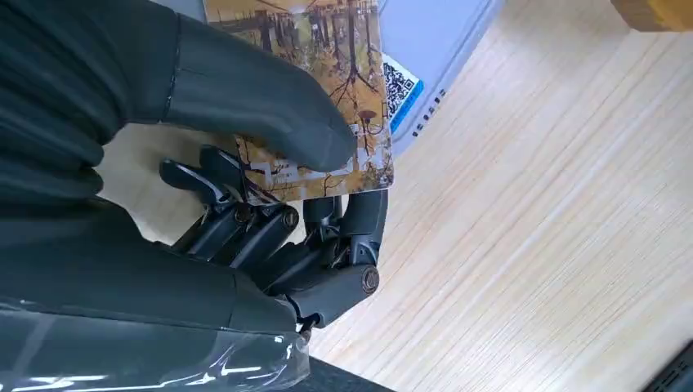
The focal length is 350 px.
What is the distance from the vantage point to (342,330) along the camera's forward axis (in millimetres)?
244

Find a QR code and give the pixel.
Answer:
[402, 91]

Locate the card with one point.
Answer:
(353, 94)

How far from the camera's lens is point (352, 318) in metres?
0.242

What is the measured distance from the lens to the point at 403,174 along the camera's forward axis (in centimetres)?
21.1
